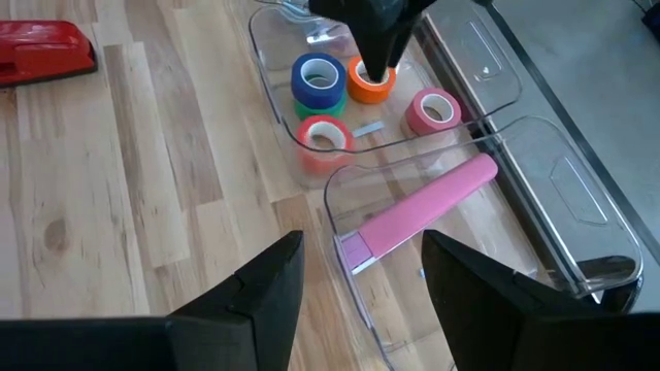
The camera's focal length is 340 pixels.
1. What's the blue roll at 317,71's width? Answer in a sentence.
The physical width of the blue roll at 317,71 comes out to 6.1 cm.
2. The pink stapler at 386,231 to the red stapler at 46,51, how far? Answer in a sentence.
A string stretched from the pink stapler at 386,231 to the red stapler at 46,51 would measure 38.7 cm.
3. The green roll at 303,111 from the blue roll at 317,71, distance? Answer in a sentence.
Measured in 3D, the distance from the green roll at 303,111 to the blue roll at 317,71 is 4.9 cm.
